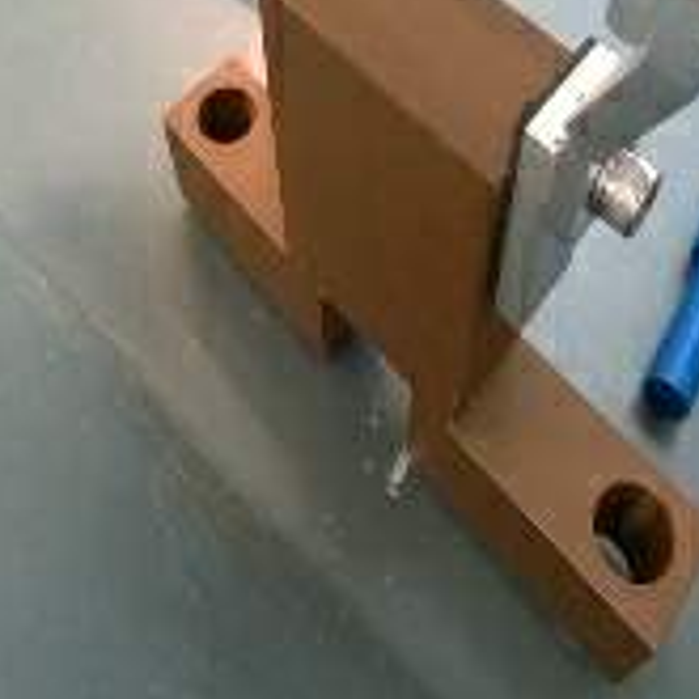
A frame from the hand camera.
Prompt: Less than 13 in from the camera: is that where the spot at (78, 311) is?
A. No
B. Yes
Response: B

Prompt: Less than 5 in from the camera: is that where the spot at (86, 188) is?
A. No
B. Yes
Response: A

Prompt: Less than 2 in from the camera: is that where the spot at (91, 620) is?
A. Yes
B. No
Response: B

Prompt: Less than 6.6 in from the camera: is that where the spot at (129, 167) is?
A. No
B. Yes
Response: A

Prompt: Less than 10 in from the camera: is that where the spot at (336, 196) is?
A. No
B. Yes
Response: B

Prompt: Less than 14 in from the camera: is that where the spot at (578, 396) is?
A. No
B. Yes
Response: B

